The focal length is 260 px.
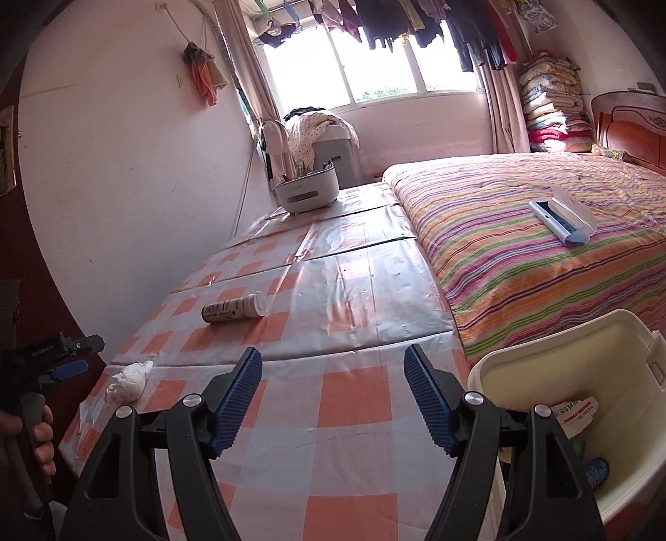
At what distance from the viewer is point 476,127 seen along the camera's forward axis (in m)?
2.086

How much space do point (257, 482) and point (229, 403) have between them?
118 millimetres

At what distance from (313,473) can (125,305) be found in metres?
0.729

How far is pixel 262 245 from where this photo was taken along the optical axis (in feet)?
2.115

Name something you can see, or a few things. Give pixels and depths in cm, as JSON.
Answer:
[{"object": "wad", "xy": [126, 381], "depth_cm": 22.7}]

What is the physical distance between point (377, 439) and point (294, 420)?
0.070m

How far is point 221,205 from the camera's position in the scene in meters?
1.110

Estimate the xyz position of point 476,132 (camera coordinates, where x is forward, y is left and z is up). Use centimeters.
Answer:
(211.8, -156.4, 164.0)

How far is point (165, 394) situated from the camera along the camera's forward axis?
0.786 feet

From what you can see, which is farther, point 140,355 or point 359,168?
point 359,168

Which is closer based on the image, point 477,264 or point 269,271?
point 477,264

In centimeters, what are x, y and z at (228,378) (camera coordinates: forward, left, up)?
(9.0, 4.1, -3.7)

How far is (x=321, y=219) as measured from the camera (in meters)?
0.691

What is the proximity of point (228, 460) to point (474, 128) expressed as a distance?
3.117 metres

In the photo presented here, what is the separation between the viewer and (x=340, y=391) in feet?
0.651

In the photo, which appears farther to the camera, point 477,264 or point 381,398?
point 477,264

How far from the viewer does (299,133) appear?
184.8 cm

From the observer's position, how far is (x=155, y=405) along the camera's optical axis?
0.224 meters
